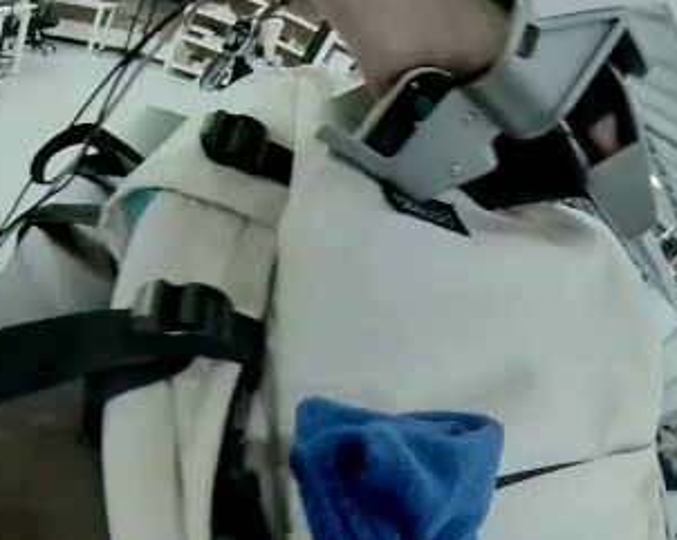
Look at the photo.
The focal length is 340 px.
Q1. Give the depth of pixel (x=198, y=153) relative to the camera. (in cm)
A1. Pixel (x=198, y=153) sits about 17.8 cm away.

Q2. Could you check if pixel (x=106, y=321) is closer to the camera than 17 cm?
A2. yes

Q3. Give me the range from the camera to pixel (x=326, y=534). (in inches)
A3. Maybe 2.7 in.

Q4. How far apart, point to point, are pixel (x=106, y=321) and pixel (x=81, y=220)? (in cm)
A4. About 13.1 cm, straight-line.

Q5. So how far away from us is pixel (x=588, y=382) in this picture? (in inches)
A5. About 5.8 in from the camera.

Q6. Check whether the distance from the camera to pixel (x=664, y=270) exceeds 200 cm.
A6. no

